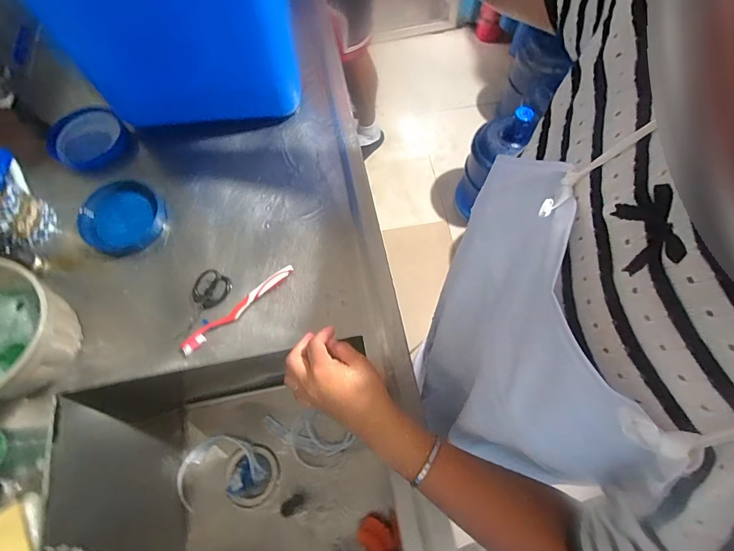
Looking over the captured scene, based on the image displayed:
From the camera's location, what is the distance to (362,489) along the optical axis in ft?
2.565

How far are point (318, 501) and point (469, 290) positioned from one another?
0.660 metres

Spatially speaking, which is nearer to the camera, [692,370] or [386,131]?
[692,370]

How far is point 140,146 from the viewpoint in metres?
0.638

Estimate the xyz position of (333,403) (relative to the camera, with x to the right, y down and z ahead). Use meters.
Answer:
(-0.034, 0.128, 0.365)

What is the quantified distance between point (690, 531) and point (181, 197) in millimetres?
676

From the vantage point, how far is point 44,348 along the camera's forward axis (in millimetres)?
460

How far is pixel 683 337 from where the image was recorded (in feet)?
0.553

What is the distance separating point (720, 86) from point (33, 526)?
0.734 metres

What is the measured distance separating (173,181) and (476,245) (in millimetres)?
524

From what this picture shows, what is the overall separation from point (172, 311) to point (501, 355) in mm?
476

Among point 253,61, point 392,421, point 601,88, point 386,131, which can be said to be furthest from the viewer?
point 386,131

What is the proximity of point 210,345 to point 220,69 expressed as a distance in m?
0.415

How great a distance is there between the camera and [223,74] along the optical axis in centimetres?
56.7

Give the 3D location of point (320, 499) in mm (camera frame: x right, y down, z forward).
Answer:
(-98, 471, 768)

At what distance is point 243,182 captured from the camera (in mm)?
617

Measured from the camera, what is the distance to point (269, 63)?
0.578 m

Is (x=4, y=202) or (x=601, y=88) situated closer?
(x=601, y=88)

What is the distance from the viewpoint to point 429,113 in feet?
5.919

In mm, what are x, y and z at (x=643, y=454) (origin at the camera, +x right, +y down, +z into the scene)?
(132, 85, 174)

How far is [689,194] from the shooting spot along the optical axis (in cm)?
16.8

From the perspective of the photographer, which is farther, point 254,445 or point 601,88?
point 254,445

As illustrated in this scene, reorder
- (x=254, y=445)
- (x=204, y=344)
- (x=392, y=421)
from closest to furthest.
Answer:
(x=392, y=421), (x=204, y=344), (x=254, y=445)
